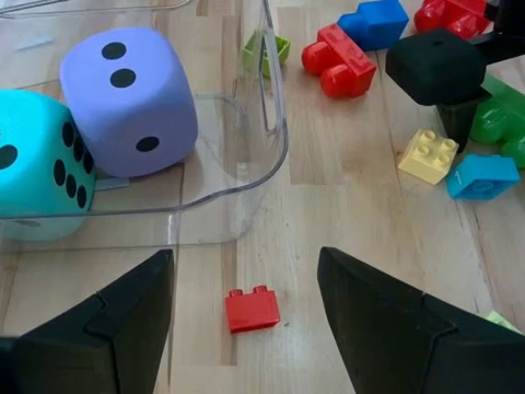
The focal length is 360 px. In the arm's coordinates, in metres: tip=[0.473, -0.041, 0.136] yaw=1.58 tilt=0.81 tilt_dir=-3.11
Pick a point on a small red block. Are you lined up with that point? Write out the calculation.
Small red block: pixel (252, 310)
Where the gripper would land if lowered straight down: (239, 318)
Gap right in the image ≈ 0.008 m
Gap up in the image ≈ 0.005 m
Image right, in the arm's axes = (cos(yaw), sin(yaw)) = (cos(1.58), sin(1.58)) = (-0.009, 1.000)
Image up, in the arm's axes = (-sin(yaw), cos(yaw)) = (-1.000, -0.009)
Move = gap right × image right + gap up × image up = 0.008 × (-0.009, 1.000) + 0.005 × (-1.000, -0.009) = (-0.005, 0.008) m
Goal = tip + move = (0.473, -0.041) + (-0.005, 0.008) = (0.468, -0.033) m
Distance to move = √((-0.005)² + 0.008²) = 0.009 m
Lined up (within 0.02 m)? 0.009 < 0.02, so yes
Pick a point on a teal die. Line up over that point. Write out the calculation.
Teal die: pixel (0, 164)
Where the gripper would land if lowered straight down: (239, 318)
Gap right in the image ≈ -0.138 m
Gap up in the image ≈ 0.078 m
Image right, in the arm's axes = (cos(yaw), sin(yaw)) = (cos(1.58), sin(1.58)) = (-0.009, 1.000)
Image up, in the arm's axes = (-sin(yaw), cos(yaw)) = (-1.000, -0.009)
Move = gap right × image right + gap up × image up = -0.138 × (-0.009, 1.000) + 0.078 × (-1.000, -0.009) = (-0.077, -0.139) m
Goal = tip + move = (0.473, -0.041) + (-0.077, -0.139) = (0.396, -0.180) m
Distance to move = √((-0.077)² + (-0.139)²) = 0.159 m
Lined up before moving (within 0.02 m)? 0.159 ≥ 0.02, so no
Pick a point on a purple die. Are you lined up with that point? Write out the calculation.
Purple die: pixel (128, 101)
Where the gripper would land if lowered straight down: (239, 318)
Gap right in the image ≈ -0.068 m
Gap up in the image ≈ 0.125 m
Image right, in the arm's axes = (cos(yaw), sin(yaw)) = (cos(1.58), sin(1.58)) = (-0.009, 1.000)
Image up, in the arm's axes = (-sin(yaw), cos(yaw)) = (-1.000, -0.009)
Move = gap right × image right + gap up × image up = -0.068 × (-0.009, 1.000) + 0.125 × (-1.000, -0.009) = (-0.124, -0.069) m
Goal = tip + move = (0.473, -0.041) + (-0.124, -0.069) = (0.349, -0.110) m
Distance to move = √((-0.124)² + (-0.069)²) = 0.142 m
Lined up (within 0.02 m)? 0.142 ≥ 0.02, so no
